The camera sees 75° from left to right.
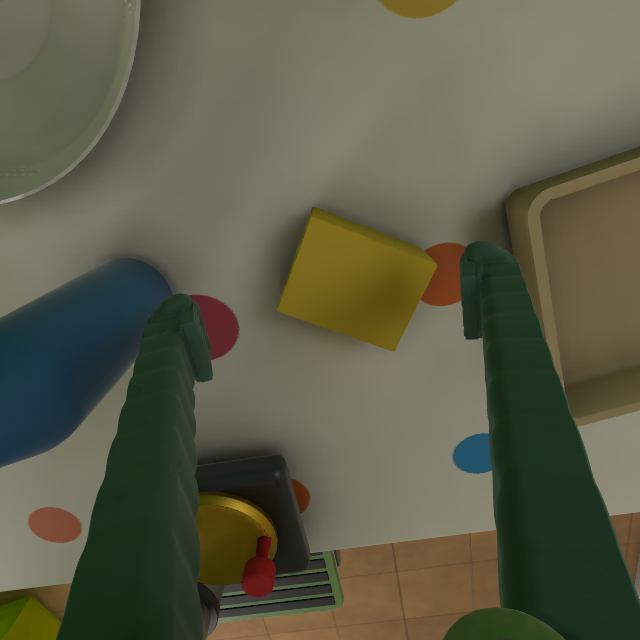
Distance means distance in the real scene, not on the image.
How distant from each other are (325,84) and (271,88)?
3.6 centimetres

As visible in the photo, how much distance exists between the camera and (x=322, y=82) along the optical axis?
0.914 feet

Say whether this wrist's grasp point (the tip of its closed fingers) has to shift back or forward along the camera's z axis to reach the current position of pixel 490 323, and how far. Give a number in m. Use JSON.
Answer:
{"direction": "back", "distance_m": 0.090}

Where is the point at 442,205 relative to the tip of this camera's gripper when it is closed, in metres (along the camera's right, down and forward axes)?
(0.086, -0.075, 0.076)

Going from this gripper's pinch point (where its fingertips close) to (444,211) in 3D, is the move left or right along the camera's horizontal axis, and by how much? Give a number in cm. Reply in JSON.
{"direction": "right", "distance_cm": 8.8}

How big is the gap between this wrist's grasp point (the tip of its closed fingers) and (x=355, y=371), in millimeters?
144

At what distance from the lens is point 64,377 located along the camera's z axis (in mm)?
197

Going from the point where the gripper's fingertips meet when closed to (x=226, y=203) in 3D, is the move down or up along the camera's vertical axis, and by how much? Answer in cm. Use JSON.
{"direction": "up", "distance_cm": 7.7}

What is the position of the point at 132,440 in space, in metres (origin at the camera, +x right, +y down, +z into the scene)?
(-0.052, 0.033, 0.115)

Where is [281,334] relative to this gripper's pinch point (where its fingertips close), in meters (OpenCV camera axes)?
(-0.038, 0.022, 0.117)

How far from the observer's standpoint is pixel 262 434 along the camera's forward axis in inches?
15.36

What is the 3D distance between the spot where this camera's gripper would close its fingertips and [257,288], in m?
0.12

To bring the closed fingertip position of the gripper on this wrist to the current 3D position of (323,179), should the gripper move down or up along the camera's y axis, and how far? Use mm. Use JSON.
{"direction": "up", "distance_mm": 92}

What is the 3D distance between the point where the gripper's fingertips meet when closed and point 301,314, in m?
0.06

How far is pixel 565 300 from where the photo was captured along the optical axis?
1.090 feet

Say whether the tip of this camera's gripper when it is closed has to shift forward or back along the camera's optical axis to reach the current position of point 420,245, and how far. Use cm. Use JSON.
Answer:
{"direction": "forward", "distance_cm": 8.7}

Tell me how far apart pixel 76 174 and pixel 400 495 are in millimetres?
399

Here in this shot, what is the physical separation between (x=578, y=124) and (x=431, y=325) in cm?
17.4

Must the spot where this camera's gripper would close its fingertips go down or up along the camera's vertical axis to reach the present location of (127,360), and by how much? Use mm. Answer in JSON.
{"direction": "down", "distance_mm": 35}

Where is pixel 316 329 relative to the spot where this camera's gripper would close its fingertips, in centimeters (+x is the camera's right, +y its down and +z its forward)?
(-0.8, 1.8, 11.5)
